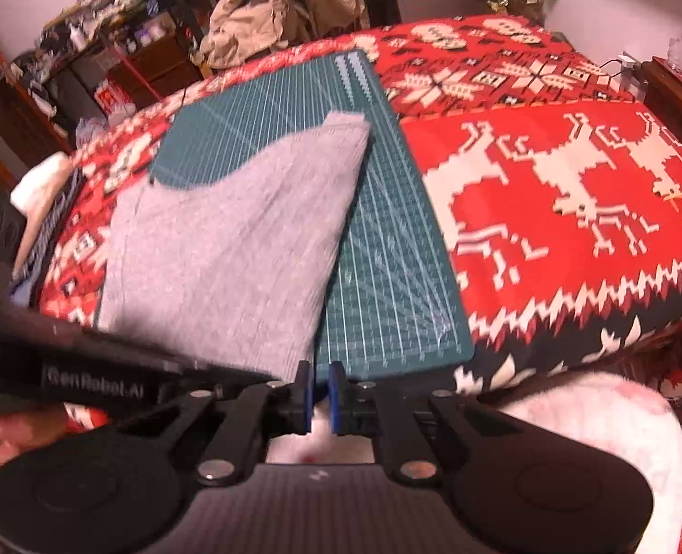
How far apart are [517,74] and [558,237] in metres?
0.25

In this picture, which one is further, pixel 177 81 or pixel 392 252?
pixel 177 81

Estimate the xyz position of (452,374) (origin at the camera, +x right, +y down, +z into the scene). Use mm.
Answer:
(62, 53, 179)

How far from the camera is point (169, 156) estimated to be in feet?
1.26

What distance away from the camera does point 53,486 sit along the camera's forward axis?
0.115ft

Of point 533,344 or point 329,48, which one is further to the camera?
point 329,48

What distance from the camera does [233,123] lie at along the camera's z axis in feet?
1.26

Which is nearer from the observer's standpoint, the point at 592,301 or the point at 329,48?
the point at 592,301

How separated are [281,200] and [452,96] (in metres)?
0.22

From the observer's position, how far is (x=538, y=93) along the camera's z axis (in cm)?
29.5

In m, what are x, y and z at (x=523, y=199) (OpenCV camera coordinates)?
(0.135, -0.057, 0.227)

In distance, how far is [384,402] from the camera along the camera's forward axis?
0.09 m

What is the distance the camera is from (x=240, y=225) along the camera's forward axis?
237mm

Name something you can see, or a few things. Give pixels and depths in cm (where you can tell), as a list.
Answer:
- red reindeer-pattern blanket (564,203): 21.6 cm
- white fluffy cloth (610,426)
- mat (391,277): 21.8 cm

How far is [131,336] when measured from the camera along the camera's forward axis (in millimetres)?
214

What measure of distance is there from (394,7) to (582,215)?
1647mm

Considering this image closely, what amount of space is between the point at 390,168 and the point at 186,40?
6.245 ft

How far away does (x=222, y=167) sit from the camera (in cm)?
33.3
